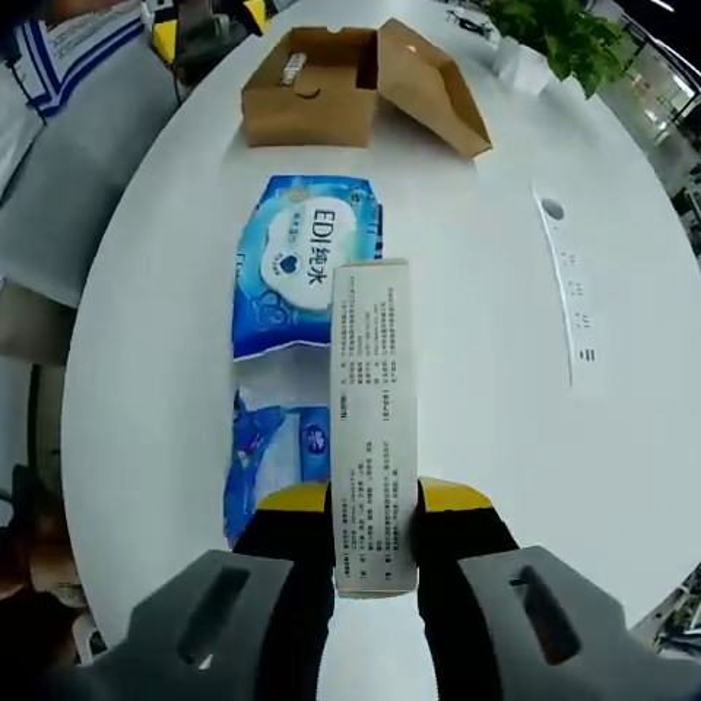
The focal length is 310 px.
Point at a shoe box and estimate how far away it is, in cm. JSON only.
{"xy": [345, 88], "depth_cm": 24.3}
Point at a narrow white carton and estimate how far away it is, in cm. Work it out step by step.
Location: (373, 424)
Edges: (330, 428), (416, 428)
Size in the image = 416 - 330 = 86 px
Actual size ~ 2.7 cm
Depth = focal length * actual size / size in the image = 310 * 2.7 / 86 = 9.7 cm
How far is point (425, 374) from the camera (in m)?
0.270
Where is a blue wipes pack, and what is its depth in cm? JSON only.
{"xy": [297, 285], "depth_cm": 23.1}
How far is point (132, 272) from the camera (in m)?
0.256
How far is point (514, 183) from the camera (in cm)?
35.7
